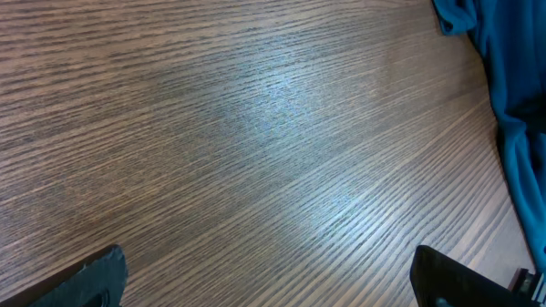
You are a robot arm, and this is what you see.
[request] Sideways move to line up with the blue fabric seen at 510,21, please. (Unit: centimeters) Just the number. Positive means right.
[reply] 25.7
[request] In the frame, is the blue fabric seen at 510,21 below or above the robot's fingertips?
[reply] above
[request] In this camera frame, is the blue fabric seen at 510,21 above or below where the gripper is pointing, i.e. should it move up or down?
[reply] up
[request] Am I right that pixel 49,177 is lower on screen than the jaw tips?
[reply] no
